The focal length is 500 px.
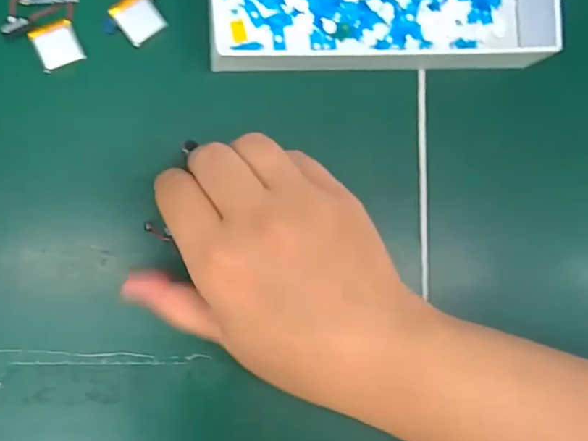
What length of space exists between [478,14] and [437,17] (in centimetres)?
2.5

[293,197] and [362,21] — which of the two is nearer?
[293,197]

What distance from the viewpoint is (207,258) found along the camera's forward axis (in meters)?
0.184

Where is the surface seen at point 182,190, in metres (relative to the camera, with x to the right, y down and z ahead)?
(-0.046, -0.013, 0.200)

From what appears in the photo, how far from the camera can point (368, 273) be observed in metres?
0.199

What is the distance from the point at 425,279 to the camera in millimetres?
278

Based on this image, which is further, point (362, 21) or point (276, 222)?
point (362, 21)

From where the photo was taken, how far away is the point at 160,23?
0.246m

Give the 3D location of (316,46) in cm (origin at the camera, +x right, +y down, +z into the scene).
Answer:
(1.0, -9.3, 27.0)

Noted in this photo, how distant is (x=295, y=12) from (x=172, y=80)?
0.118 metres

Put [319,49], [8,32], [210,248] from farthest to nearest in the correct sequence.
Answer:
[319,49] → [8,32] → [210,248]

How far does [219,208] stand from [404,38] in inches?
6.08

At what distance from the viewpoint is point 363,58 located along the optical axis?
0.277m

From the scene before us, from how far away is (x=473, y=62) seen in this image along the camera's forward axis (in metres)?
0.295

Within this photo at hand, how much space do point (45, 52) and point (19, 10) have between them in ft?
0.092

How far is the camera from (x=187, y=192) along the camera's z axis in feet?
0.652

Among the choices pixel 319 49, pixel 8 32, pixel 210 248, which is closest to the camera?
pixel 210 248

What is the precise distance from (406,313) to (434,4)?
0.175 meters

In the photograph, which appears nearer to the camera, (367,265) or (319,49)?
(367,265)

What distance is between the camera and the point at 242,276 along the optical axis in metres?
0.183

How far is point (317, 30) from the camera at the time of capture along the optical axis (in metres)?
0.270

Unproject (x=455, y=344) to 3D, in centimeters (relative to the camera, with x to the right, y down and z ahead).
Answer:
(6.1, 4.9, 21.5)

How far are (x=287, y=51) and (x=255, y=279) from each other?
13.9 cm
